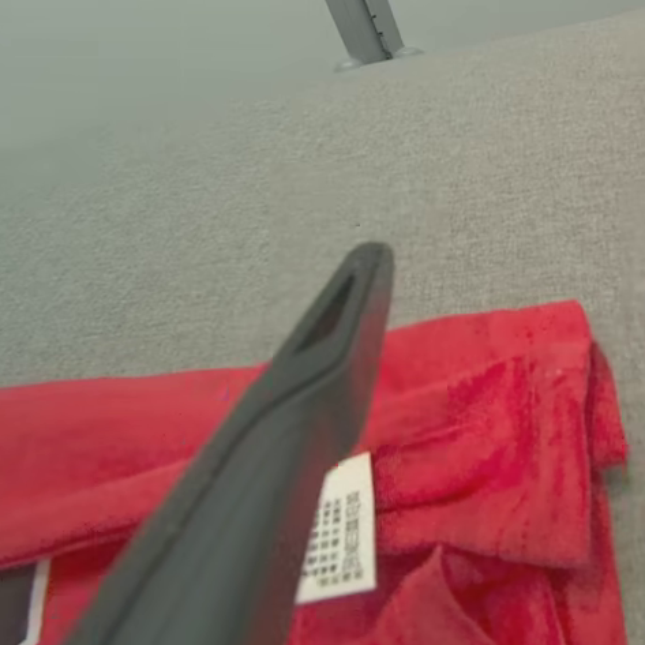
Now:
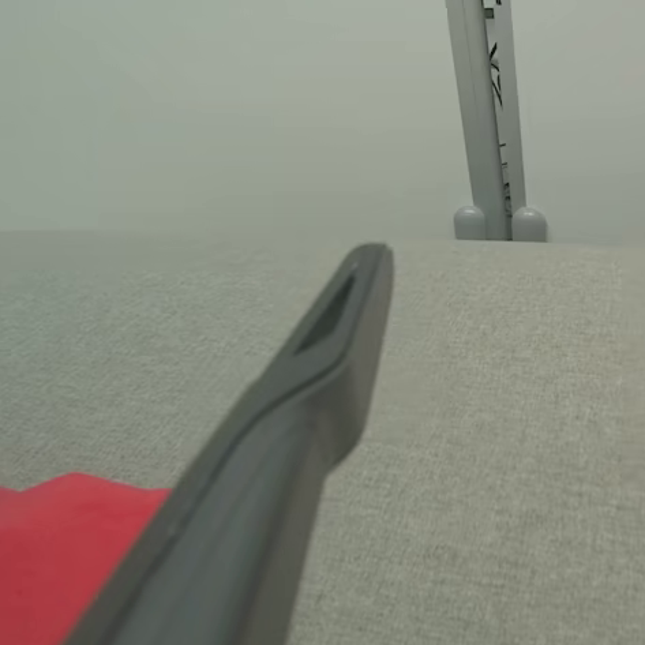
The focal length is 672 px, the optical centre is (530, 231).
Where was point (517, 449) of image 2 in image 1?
[347, 234]
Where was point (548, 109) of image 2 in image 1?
out of view
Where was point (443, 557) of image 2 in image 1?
[270, 344]
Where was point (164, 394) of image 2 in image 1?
out of view
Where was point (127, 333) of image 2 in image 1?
out of view
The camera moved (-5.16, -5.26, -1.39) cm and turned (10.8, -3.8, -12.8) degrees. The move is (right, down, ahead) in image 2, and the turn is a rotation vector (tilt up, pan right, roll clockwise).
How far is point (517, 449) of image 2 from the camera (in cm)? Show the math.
In image 1: (347, 234)
Lens distortion: small
Without the rotation = (347, 234) rotated by (-10.8, 3.8, 12.8) degrees = (382, 324)
Disparity in x = 382 - 517 = -135 px
Pixels from centre = 382 - 530 = -148 px
Depth = (focal length * move right - pixels from centre * move ahead) / disparity = (672 * (-5.16) - (-148) * (-1.39)) / (-135) = (-3467.52 - 205.72) / (-135) = -3673.24 / (-135) = 27.2 cm
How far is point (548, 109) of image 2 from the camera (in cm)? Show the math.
In image 1: out of view, so can't triangulate
Depth ~ 71.5 cm
